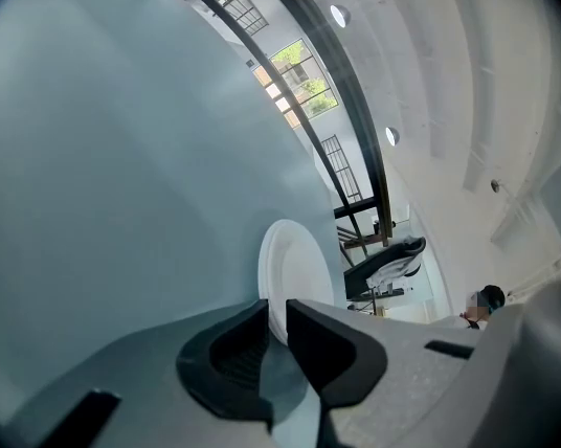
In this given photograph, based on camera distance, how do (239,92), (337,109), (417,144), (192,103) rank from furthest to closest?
(337,109) → (417,144) → (239,92) → (192,103)

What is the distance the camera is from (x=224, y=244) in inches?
4.82

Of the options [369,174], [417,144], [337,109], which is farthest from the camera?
[337,109]

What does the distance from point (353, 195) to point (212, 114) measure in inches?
193.89

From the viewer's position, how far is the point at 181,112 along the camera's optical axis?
113mm

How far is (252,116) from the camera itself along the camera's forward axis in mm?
237

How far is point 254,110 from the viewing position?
0.253 m

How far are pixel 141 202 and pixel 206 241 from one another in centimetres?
5.1

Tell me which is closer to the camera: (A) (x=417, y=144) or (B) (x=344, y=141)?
(A) (x=417, y=144)

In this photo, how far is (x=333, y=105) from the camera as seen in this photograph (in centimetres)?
583.3

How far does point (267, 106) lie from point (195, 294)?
1.306ft

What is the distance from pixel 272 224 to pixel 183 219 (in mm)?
106

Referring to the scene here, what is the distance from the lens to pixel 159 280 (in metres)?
0.074

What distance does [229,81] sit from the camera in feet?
0.673

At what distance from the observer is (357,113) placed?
48.1 cm

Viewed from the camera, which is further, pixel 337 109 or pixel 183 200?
pixel 337 109

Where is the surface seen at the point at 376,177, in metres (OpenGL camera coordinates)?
(0.472, 0.229, -0.699)

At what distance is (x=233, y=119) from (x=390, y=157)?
20.319 feet

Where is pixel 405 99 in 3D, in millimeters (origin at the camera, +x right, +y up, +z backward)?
(3536, 3483, -3076)

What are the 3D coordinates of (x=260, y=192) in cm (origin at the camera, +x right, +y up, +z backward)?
(-2.5, 3.9, -19.1)

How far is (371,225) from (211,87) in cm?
388.0

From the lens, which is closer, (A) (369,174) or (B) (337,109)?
(A) (369,174)

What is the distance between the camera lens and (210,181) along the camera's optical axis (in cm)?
12.8
